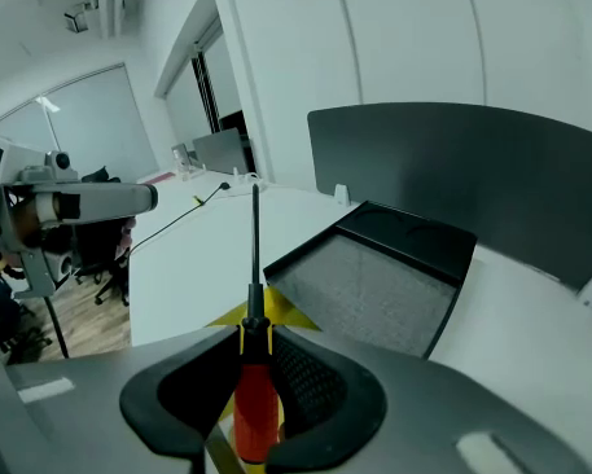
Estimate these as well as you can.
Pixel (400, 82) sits 14.8 inches from the camera.
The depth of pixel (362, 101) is 18.5 inches.
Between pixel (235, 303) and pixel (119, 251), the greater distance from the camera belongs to pixel (235, 303).
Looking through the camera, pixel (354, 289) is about 9.2 inches away.
